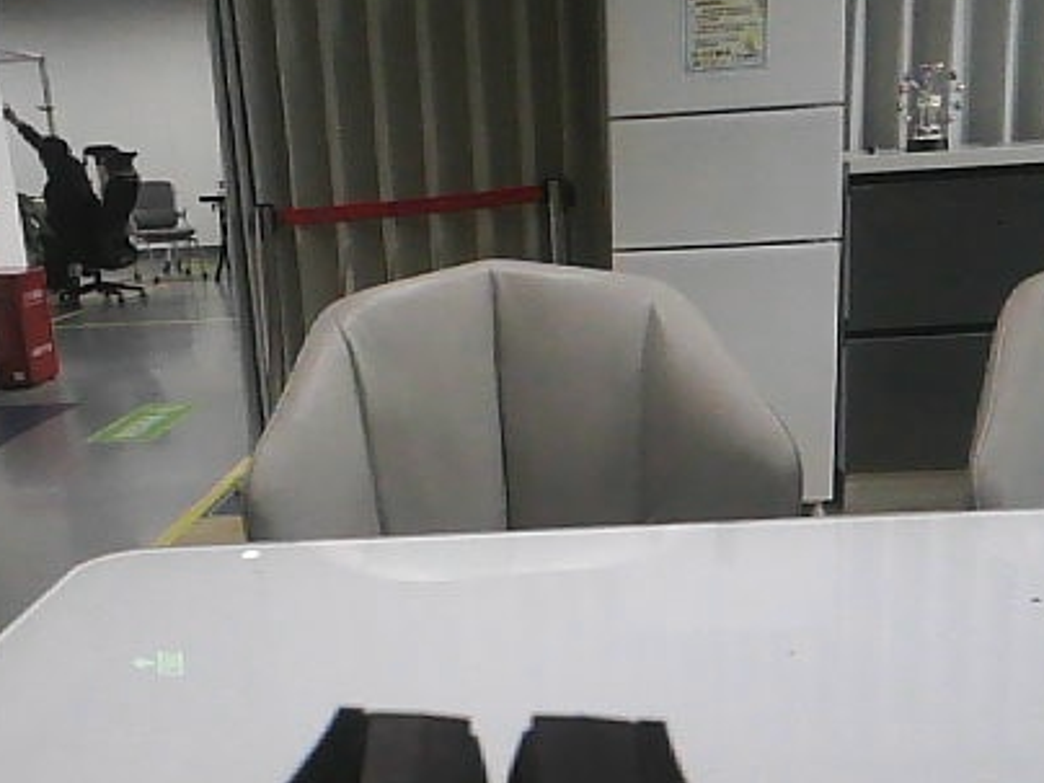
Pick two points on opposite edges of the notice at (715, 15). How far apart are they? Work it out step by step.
Actual span: about 19.9 cm
Edge pixels: (686, 15), (768, 15)
Apparent span = 768 - 686 = 82 px
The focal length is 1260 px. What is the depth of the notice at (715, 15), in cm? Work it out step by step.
Distance = focal length * actual span / apparent span = 1260 * 19.9 / 82 = 305.8 cm
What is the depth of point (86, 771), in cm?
59.9
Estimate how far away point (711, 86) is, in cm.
315.7
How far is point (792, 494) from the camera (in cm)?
109.2
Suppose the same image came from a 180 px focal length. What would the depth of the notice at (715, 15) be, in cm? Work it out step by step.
Distance = focal length * actual span / apparent span = 180 * 19.9 / 82 = 43.7 cm
